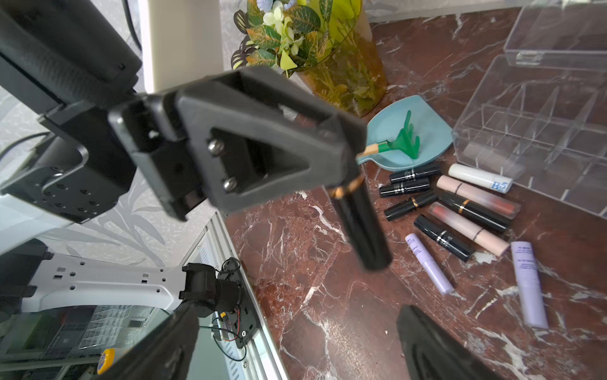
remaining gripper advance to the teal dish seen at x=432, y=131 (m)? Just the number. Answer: 0.32
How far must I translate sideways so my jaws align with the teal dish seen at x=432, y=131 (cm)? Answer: right by 23
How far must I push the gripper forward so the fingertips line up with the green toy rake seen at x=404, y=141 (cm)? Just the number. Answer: 33
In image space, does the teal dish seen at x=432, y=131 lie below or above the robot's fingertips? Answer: above
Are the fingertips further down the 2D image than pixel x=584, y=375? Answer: no
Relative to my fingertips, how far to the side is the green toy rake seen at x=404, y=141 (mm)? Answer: right by 195
